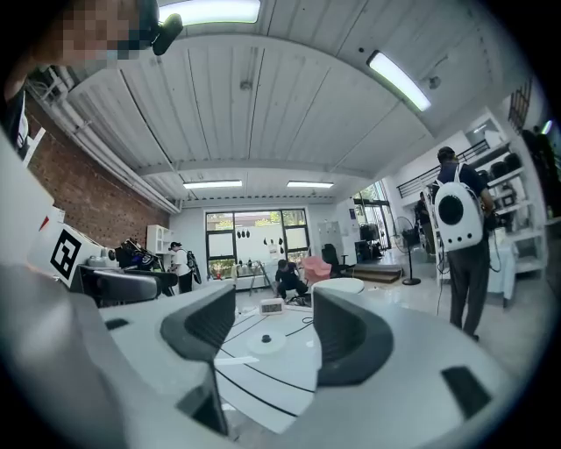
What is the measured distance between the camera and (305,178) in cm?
331.8

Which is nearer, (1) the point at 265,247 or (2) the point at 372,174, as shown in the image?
(2) the point at 372,174

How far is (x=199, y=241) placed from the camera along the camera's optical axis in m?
3.69

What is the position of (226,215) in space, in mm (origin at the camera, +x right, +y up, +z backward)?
(-1581, 313, -4250)

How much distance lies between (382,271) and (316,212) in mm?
2802

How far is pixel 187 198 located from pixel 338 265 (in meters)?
4.88

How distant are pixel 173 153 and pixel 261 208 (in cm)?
296.4

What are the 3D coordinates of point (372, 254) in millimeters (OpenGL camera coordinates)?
(3599, -1106, -4172)

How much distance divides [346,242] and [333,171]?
8.312ft

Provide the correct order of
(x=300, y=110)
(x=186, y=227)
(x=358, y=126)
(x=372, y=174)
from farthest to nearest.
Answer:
(x=186, y=227), (x=372, y=174), (x=358, y=126), (x=300, y=110)

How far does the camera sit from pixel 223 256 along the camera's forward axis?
4.01m

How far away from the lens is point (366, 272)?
3.09 m

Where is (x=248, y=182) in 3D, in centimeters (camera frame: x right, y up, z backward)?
(-65.1, 105.9, -323.0)

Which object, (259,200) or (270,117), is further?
(259,200)

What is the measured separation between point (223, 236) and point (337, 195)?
423.3cm

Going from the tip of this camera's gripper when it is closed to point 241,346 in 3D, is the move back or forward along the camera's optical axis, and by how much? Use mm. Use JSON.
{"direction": "forward", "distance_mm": 265}

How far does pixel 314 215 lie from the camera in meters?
4.60

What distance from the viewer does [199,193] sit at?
3388mm

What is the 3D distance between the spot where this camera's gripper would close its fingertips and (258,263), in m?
4.12

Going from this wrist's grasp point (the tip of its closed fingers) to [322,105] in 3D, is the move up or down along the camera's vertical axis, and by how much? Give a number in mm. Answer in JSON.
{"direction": "up", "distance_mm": 1644}

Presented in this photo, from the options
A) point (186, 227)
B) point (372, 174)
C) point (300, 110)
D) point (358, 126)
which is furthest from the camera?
point (186, 227)

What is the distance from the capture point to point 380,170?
2795 millimetres

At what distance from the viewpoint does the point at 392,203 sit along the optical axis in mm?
4461

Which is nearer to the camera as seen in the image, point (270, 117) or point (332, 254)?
point (270, 117)

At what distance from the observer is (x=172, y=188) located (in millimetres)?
2801

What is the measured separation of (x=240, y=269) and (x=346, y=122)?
4.34m

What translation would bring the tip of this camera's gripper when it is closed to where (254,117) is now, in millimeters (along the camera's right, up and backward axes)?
(-259, 1517, -1395)
